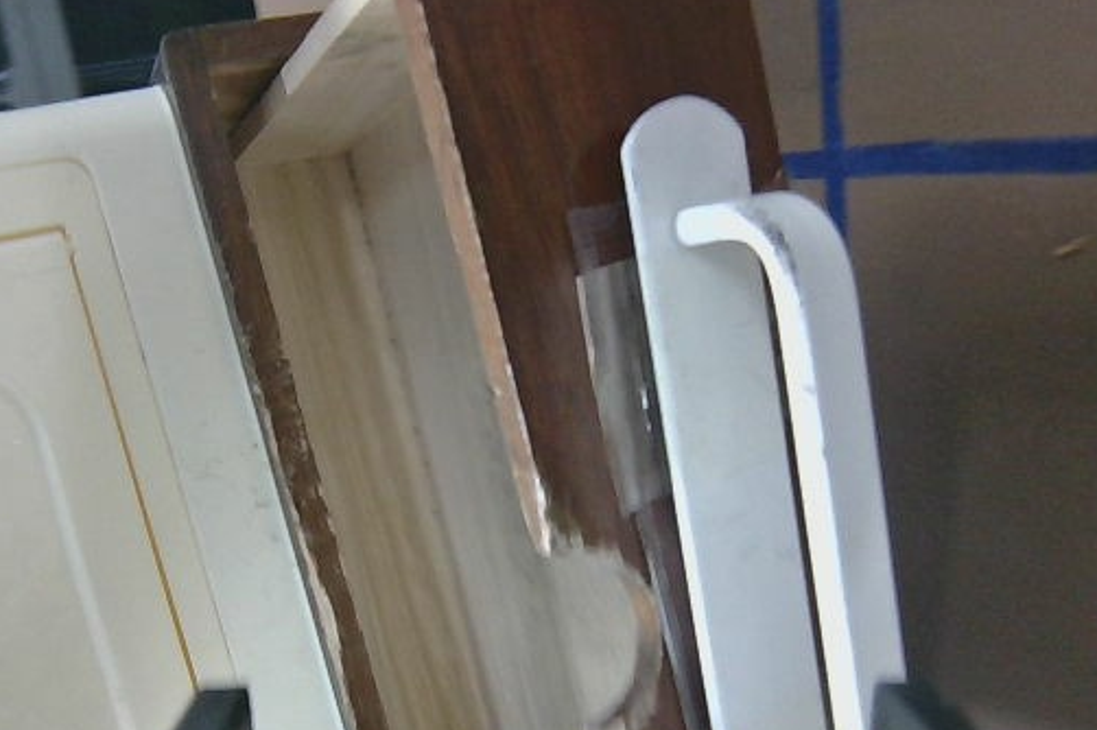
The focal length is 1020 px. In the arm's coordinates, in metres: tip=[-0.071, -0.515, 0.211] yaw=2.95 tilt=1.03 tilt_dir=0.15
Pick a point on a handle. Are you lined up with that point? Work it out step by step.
Handle: pixel (702, 234)
Where the gripper would land if lowered vertically: (798, 578)
Offset right in the picture ≈ -0.035 m
Offset up in the picture ≈ 0.053 m
Picture right, in the arm's axes = (cos(yaw), sin(yaw)) = (cos(2.95), sin(2.95)) = (-0.982, 0.190)
Picture up, in the arm's axes = (-sin(yaw), cos(yaw)) = (-0.190, -0.982)
Move = offset right × picture right + offset up × picture up = -0.035 × (-0.982, 0.190) + 0.053 × (-0.190, -0.982) = (0.024, -0.059) m
New position = tip + move = (-0.071, -0.515) + (0.024, -0.059) = (-0.047, -0.574) m
Length of the move = √(0.024² + (-0.059)²) = 0.064 m
Lined up (within 0.02 m)? 0.064 ≥ 0.02, so no
